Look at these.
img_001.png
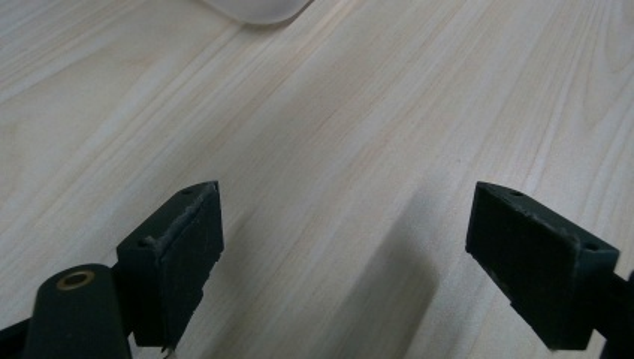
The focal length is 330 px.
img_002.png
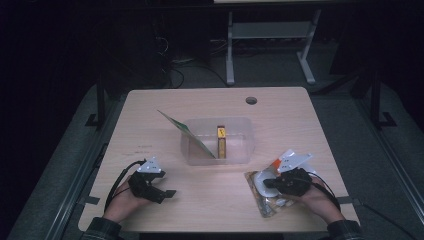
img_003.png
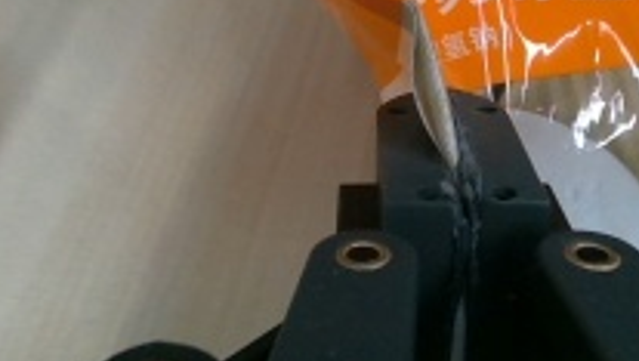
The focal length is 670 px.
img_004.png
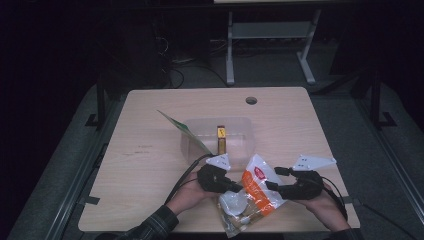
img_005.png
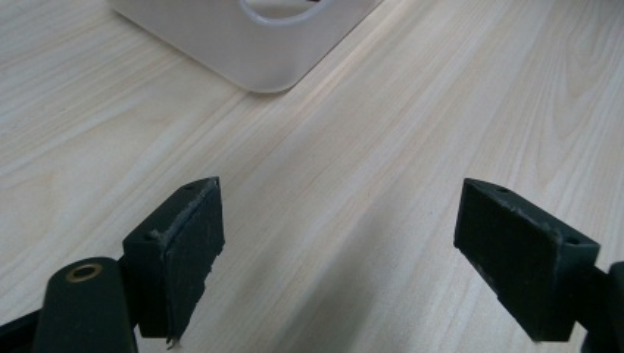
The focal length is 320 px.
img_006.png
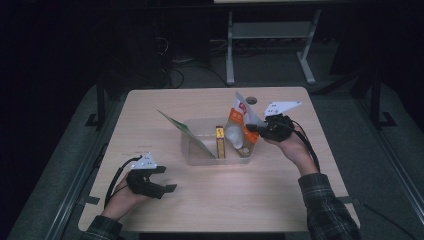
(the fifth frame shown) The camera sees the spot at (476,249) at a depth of 85 mm.
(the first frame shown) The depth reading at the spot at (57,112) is 124 mm.
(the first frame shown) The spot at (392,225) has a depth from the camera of 121 mm.
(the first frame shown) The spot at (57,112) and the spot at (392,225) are 135 mm apart.
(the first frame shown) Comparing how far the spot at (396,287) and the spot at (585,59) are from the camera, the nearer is the spot at (396,287).
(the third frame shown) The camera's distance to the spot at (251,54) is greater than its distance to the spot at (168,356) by 106 mm.
